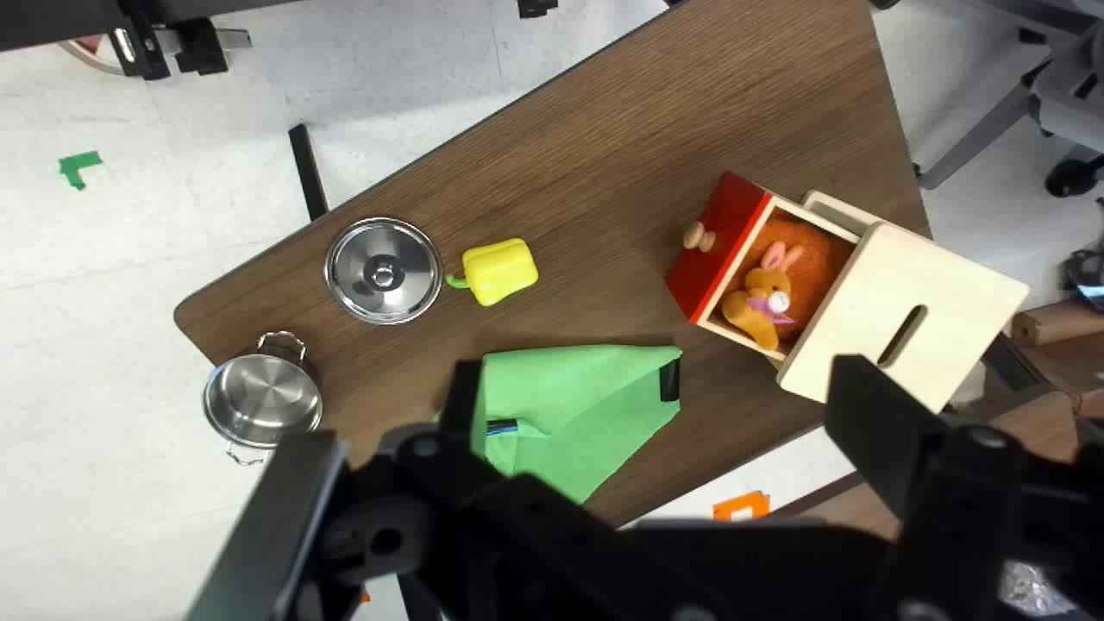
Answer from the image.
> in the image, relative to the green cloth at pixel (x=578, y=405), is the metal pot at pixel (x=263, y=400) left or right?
Left
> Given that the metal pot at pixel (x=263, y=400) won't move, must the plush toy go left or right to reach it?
Left
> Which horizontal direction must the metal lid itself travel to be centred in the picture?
Right
